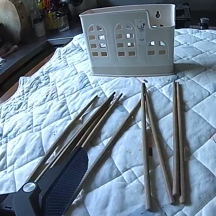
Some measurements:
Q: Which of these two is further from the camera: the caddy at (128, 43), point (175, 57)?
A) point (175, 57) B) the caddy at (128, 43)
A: A) point (175, 57)
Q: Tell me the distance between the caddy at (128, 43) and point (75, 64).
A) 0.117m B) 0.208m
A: B) 0.208m
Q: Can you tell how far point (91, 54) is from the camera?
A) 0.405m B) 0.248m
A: A) 0.405m
